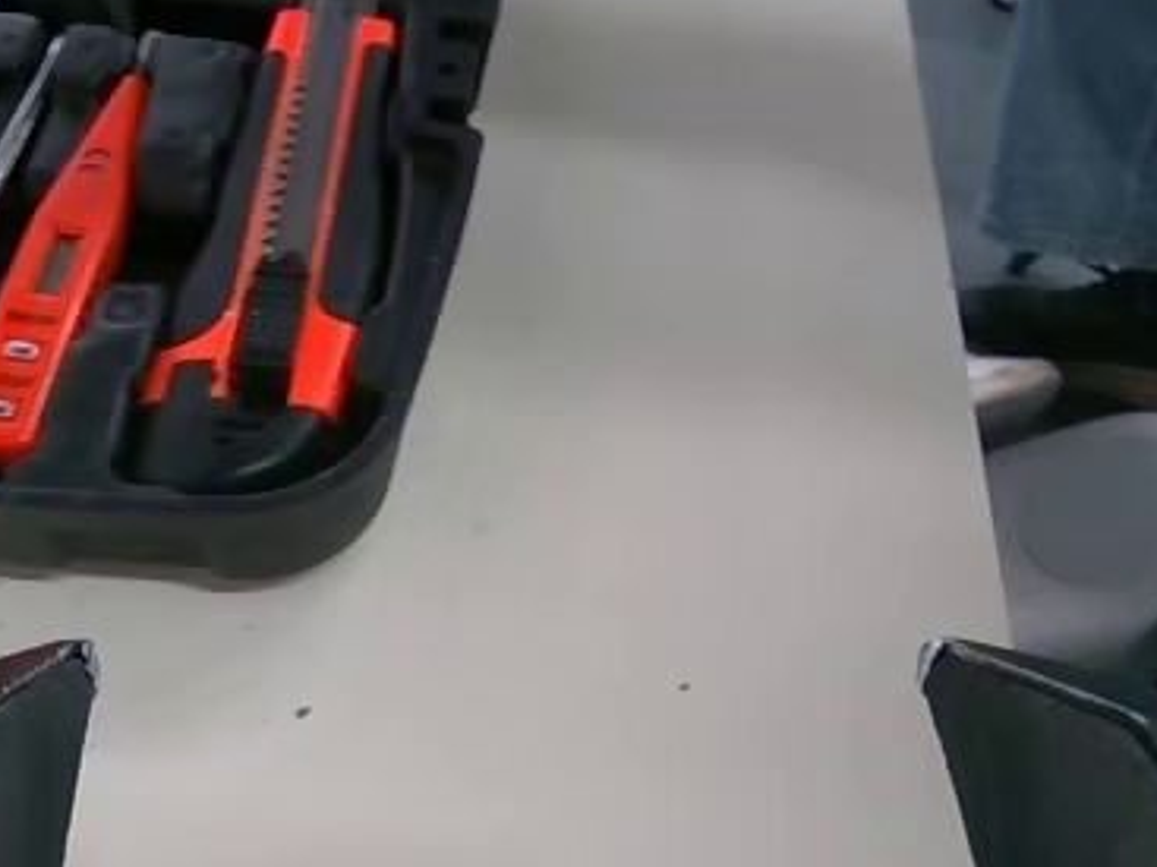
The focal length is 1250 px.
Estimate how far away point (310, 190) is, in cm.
25.3
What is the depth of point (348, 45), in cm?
27.8
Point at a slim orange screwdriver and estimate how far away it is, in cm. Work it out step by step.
Position in the image: (52, 291)
Opposite edges: (17, 251), (101, 288)
Size in pixels = √((101 − 17)² + (288 − 251)²) = 92 px
True size ≈ 1.8 cm
Distance from the camera = focal length × true size ÷ size in pixels = 1250 × 1.8 ÷ 92 = 24.5 cm
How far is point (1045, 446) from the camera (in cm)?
42.7
